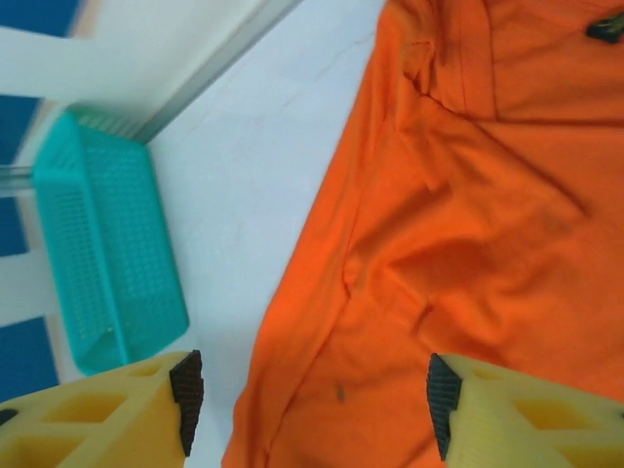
| the spot at (241, 20) depth value | 0.371 meters |
| the spot at (369, 40) depth (from camera) | 0.279 meters |
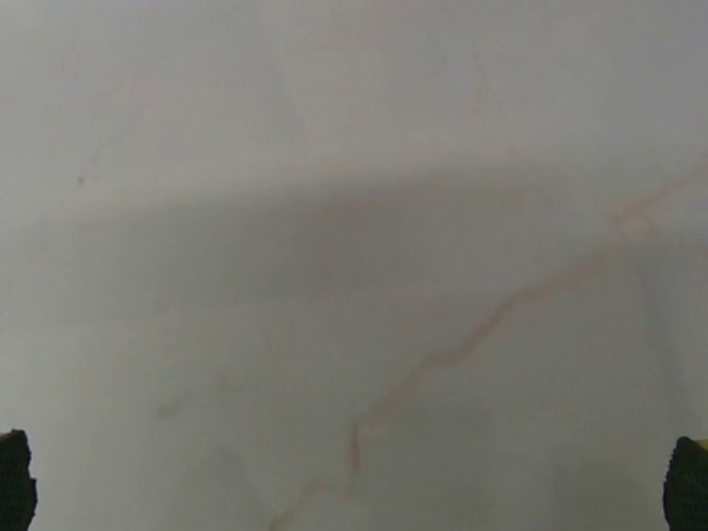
| the spot at (667, 96) depth value | 0.150 meters |
| the spot at (581, 148) depth (from camera) | 0.149 meters |
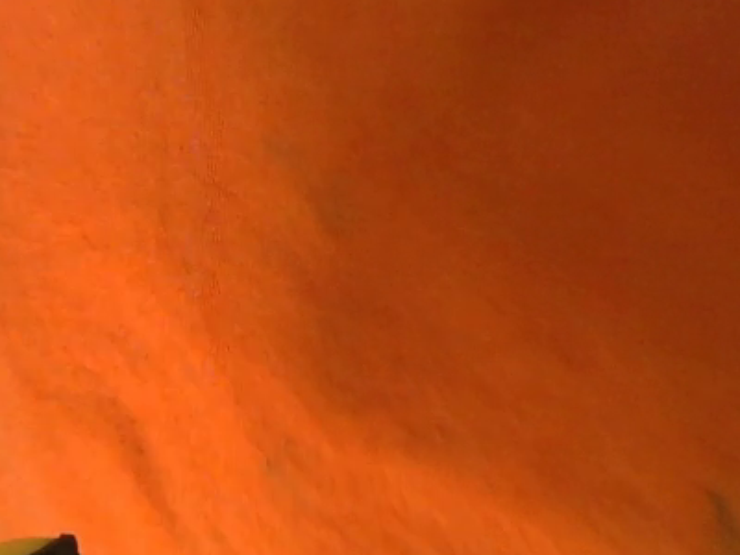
| the spot at (565, 30) depth value | 0.086 meters |
| the spot at (222, 235) depth (from camera) | 0.127 meters |
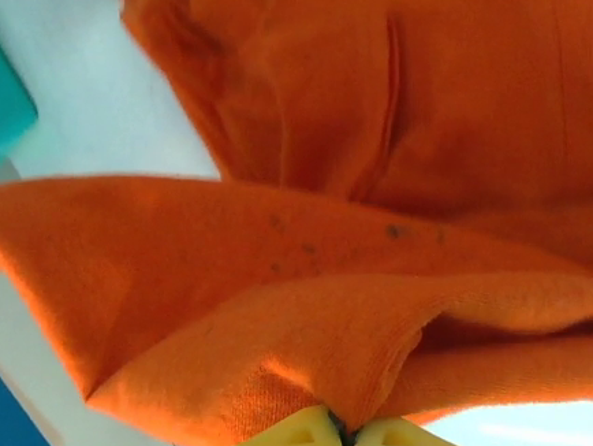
| the spot at (77, 134) depth value | 0.492 meters |
| the spot at (125, 155) depth (from camera) | 0.446 meters |
